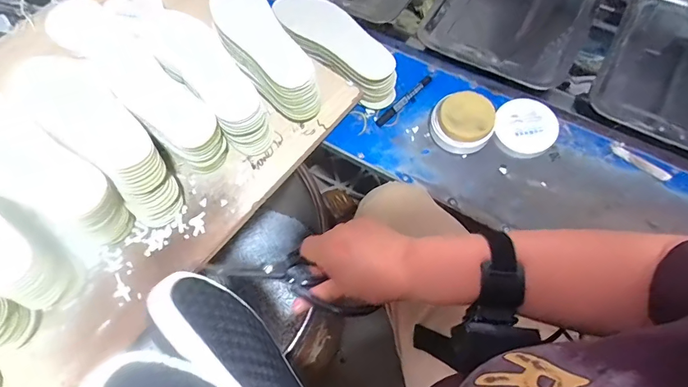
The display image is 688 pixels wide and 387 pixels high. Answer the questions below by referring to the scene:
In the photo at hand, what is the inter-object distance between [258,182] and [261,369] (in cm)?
32.5

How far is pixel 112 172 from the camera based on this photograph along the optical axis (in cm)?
51.6

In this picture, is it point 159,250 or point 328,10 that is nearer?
point 159,250

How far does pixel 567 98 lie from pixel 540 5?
0.43m

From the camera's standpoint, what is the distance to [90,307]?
0.55 m

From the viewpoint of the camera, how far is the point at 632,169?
2.258 feet

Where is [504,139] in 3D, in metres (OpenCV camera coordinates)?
(0.288, -0.097, 0.727)

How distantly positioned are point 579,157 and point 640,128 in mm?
95

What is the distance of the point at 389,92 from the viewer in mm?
731

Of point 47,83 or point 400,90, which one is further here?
point 400,90

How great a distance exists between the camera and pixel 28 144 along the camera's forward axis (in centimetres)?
52.1

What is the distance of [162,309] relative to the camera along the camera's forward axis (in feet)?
1.05

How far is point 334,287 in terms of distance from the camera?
1.257 ft

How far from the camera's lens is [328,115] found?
685 mm

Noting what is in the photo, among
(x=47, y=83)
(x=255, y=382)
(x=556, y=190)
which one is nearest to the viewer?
(x=255, y=382)

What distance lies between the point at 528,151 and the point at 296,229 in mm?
614

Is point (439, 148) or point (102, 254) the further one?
point (439, 148)

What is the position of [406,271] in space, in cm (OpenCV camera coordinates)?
(5.6, 7.0, 36.4)

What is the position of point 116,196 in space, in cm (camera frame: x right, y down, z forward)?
(-28.5, 0.4, 50.8)

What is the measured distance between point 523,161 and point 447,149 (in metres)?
0.13

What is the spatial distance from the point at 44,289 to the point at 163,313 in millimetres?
312

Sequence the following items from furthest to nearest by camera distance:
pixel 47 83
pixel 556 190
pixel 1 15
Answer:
pixel 1 15
pixel 556 190
pixel 47 83

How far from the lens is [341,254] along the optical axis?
1.237ft
